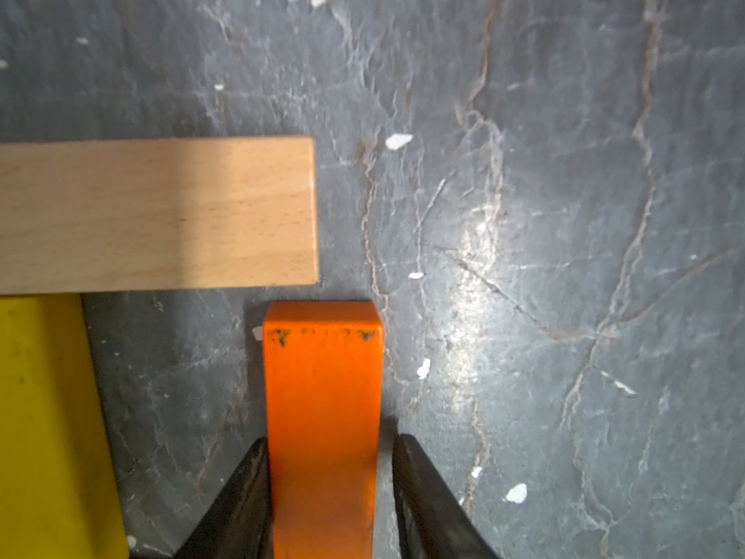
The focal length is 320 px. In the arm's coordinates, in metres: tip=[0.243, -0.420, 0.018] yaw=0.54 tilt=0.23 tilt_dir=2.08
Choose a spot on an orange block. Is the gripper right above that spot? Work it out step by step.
Orange block: at (323, 338)
Spot straight below the gripper: (333, 459)
Offset right in the image ≈ -0.002 m
Offset up in the image ≈ 0.041 m
Image right, in the arm's axes = (cos(yaw), sin(yaw)) = (cos(0.54), sin(0.54)) = (0.858, 0.514)
Image up, in the arm's axes = (-sin(yaw), cos(yaw)) = (-0.514, 0.858)
Move = offset right × image right + offset up × image up = -0.002 × (0.858, 0.514) + 0.041 × (-0.514, 0.858) = (-0.023, 0.034) m
New position = tip + move = (0.243, -0.420) + (-0.023, 0.034) = (0.220, -0.386) m
Distance to move = √((-0.023)² + 0.034²) = 0.041 m
Lined up (within 0.02 m)? 0.041 ≥ 0.02, so no
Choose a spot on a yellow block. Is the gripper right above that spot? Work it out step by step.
Yellow block: at (2, 350)
Spot straight below the gripper: (333, 459)
Offset right in the image ≈ -0.075 m
Offset up in the image ≈ 0.039 m
Image right, in the arm's axes = (cos(yaw), sin(yaw)) = (cos(0.54), sin(0.54)) = (0.858, 0.514)
Image up, in the arm's axes = (-sin(yaw), cos(yaw)) = (-0.514, 0.858)
Move = offset right × image right + offset up × image up = -0.075 × (0.858, 0.514) + 0.039 × (-0.514, 0.858) = (-0.084, -0.005) m
New position = tip + move = (0.243, -0.420) + (-0.084, -0.005) = (0.159, -0.425) m
Distance to move = √((-0.084)² + (-0.005)²) = 0.084 m
Lined up (within 0.02 m)? 0.084 ≥ 0.02, so no
